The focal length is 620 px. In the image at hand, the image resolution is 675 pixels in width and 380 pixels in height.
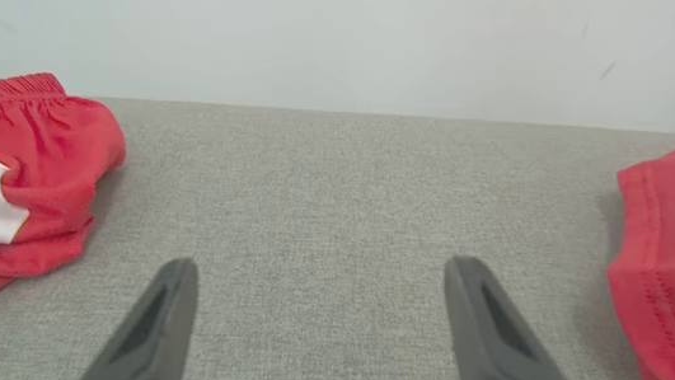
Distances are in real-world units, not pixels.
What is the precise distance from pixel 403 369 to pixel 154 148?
0.733ft

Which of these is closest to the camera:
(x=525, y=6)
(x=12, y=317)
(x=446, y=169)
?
(x=12, y=317)

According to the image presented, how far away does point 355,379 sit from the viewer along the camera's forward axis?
0.218 m

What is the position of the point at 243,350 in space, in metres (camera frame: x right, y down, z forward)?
(-0.035, 0.061, 0.226)

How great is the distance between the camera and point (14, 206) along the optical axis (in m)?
0.250

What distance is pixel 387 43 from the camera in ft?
1.999

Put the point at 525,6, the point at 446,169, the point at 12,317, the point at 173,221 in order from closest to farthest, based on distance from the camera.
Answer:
the point at 12,317, the point at 173,221, the point at 446,169, the point at 525,6

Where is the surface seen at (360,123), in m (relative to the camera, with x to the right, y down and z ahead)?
(0.016, -0.045, 0.432)

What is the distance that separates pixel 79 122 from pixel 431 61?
37.9 centimetres

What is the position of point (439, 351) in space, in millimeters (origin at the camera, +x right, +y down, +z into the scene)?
(39, 62, 232)

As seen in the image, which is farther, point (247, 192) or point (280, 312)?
point (247, 192)

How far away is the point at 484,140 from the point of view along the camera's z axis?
41.9cm

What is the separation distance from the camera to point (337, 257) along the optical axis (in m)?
0.279

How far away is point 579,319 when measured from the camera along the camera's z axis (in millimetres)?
251

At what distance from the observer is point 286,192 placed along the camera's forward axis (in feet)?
1.080

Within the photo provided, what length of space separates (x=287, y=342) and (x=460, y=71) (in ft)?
1.469

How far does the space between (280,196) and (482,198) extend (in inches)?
4.26

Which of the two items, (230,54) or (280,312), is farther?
(230,54)

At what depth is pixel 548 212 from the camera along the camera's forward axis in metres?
0.325

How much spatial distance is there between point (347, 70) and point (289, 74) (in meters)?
0.058

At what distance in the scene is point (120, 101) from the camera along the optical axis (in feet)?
1.546

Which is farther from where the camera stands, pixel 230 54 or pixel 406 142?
pixel 230 54

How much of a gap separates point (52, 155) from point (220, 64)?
0.340m
